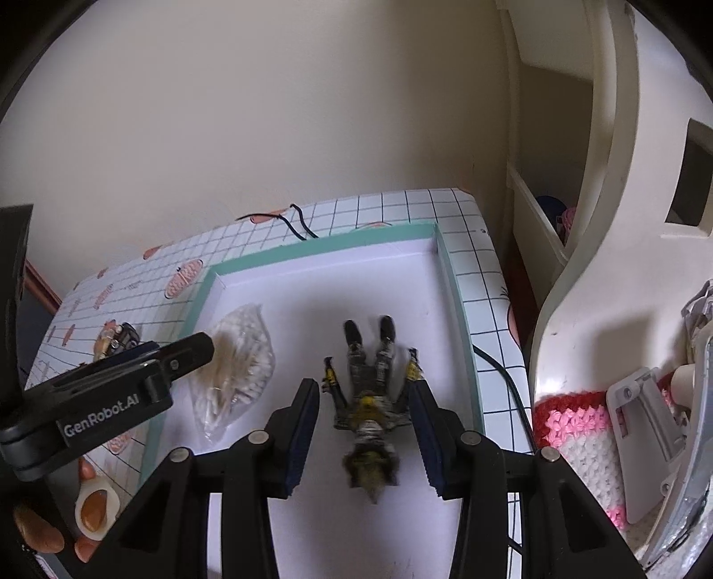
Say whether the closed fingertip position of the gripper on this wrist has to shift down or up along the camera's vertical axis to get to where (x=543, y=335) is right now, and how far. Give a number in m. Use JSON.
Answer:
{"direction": "up", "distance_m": 0.023}

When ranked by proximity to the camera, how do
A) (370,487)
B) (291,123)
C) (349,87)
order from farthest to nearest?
(291,123) → (349,87) → (370,487)

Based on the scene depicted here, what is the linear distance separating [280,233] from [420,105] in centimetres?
25.1

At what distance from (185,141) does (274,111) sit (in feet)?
0.580

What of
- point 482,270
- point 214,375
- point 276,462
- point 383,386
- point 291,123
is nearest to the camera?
point 276,462

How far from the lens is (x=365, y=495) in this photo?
0.434ft

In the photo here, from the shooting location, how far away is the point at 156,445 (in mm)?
174

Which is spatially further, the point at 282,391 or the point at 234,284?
the point at 234,284

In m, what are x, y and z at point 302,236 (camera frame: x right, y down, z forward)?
(-0.067, -0.088, 0.298)

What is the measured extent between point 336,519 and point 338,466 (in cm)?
3.4

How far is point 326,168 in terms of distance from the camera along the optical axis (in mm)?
371

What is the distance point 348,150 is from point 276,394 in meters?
0.337

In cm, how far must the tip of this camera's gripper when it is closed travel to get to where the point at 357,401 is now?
1.3

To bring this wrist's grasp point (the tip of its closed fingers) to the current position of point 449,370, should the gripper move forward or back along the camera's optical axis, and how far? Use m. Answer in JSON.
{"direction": "forward", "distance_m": 0.036}

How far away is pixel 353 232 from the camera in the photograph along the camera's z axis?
0.227 m

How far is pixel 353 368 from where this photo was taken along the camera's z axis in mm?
156

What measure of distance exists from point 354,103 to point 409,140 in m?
0.093

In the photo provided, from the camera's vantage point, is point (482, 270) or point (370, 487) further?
point (482, 270)

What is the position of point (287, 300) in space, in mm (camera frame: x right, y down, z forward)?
(-65, -12, 234)

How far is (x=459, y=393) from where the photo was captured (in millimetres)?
153

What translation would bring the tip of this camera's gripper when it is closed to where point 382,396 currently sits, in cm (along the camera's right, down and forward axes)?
(1.0, 0.7, 1.2)

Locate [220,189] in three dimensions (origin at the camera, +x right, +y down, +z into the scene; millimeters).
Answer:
(-253, -223, 407)

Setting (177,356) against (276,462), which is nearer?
(276,462)

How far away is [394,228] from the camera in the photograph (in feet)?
0.720

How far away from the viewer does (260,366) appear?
18.3cm

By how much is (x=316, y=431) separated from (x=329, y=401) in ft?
0.071

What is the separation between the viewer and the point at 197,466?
0.062 m
